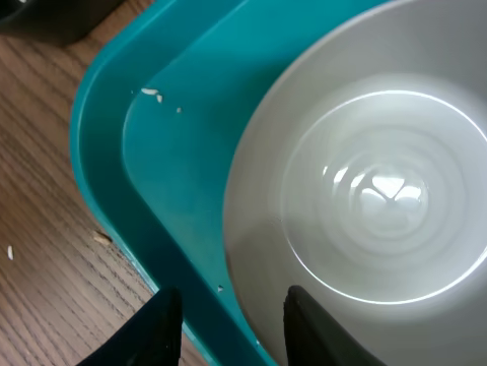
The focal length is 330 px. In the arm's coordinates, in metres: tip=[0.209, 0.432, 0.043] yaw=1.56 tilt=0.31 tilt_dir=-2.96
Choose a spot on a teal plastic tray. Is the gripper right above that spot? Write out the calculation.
Teal plastic tray: pixel (175, 132)
Where the gripper would land: (238, 251)
Error right in the picture ≈ -0.027 m
Error up in the picture ≈ 0.050 m
Picture right, in the arm's axes = (cos(yaw), sin(yaw)) = (cos(1.56), sin(1.56)) = (0.011, 1.000)
Picture up, in the arm's axes = (-sin(yaw), cos(yaw)) = (-1.000, 0.011)
Move = error right × picture right + error up × picture up = -0.027 × (0.011, 1.000) + 0.050 × (-1.000, 0.011) = (-0.050, -0.026) m
Target = tip + move = (0.209, 0.432) + (-0.050, -0.026) = (0.159, 0.406) m
Distance to move = √((-0.050)² + (-0.026)²) = 0.056 m
Lined up (within 0.02 m)? 0.056 ≥ 0.02, so no
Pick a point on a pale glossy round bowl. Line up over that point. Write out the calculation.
Pale glossy round bowl: pixel (387, 193)
Where the gripper would land: (238, 251)
Error right in the picture ≈ 0.059 m
Error up in the picture ≈ 0.027 m
Picture right, in the arm's axes = (cos(yaw), sin(yaw)) = (cos(1.56), sin(1.56)) = (0.011, 1.000)
Picture up, in the arm's axes = (-sin(yaw), cos(yaw)) = (-1.000, 0.011)
Move = error right × picture right + error up × picture up = 0.059 × (0.011, 1.000) + 0.027 × (-1.000, 0.011) = (-0.026, 0.059) m
Target = tip + move = (0.209, 0.432) + (-0.026, 0.059) = (0.183, 0.491) m
Distance to move = √((-0.026)² + 0.059²) = 0.064 m
Lined up before the move (within 0.02 m)? 0.064 ≥ 0.02, so no
